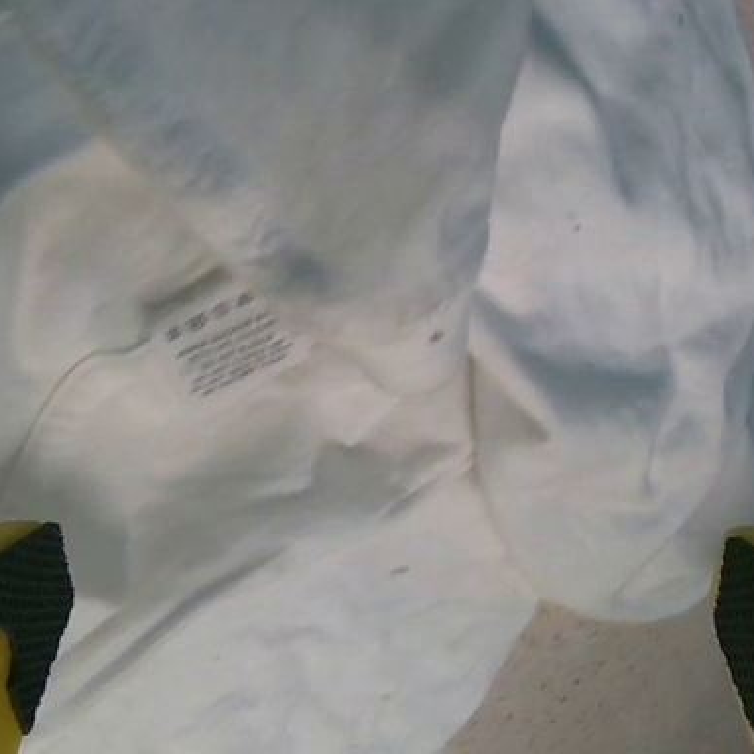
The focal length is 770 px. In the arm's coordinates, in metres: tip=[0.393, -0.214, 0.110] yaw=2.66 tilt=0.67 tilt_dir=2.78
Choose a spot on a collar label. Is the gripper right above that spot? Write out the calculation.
Collar label: pixel (227, 345)
Spot straight below the gripper: (114, 307)
Offset right in the image ≈ 0.019 m
Offset up in the image ≈ -0.010 m
Image right, in the arm's axes = (cos(yaw), sin(yaw)) = (cos(2.66), sin(2.66)) = (-0.886, 0.463)
Image up, in the arm's axes = (-sin(yaw), cos(yaw)) = (-0.463, -0.886)
Move = offset right × image right + offset up × image up = 0.019 × (-0.886, 0.463) + (-0.010) × (-0.463, -0.886) = (-0.012, 0.018) m
New position = tip + move = (0.393, -0.214) + (-0.012, 0.018) = (0.381, -0.196) m
Length of the move = √((-0.012)² + 0.018²) = 0.022 m
Lined up (within 0.02 m)? 0.022 ≥ 0.02, so no
